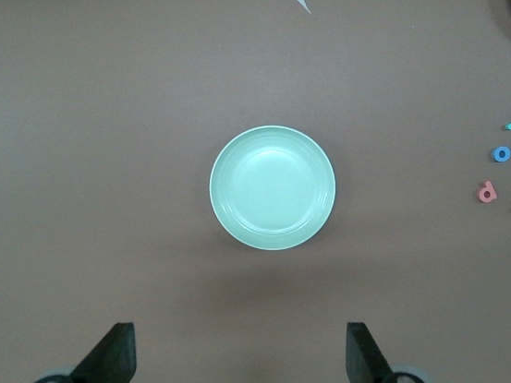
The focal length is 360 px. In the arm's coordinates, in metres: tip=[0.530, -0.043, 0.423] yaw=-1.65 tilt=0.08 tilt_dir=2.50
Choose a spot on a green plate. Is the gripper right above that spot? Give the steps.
Green plate: pixel (273, 179)
Going straight down, the gripper lands at: (269, 191)
Offset right in the image ≈ 0.005 m
Offset up in the image ≈ 0.020 m
Image right, in the arm's axes = (cos(yaw), sin(yaw)) = (cos(-1.65), sin(-1.65)) = (-0.079, -0.997)
Image up, in the arm's axes = (-sin(yaw), cos(yaw)) = (0.997, -0.079)
Move = offset right × image right + offset up × image up = 0.005 × (-0.079, -0.997) + 0.020 × (0.997, -0.079) = (0.020, -0.007) m
Target = tip + move = (0.530, -0.043) + (0.020, -0.007) = (0.550, -0.050) m
Distance to move = √(0.020² + (-0.007)²) = 0.021 m
Lined up (within 0.02 m)? 0.021 ≥ 0.02, so no
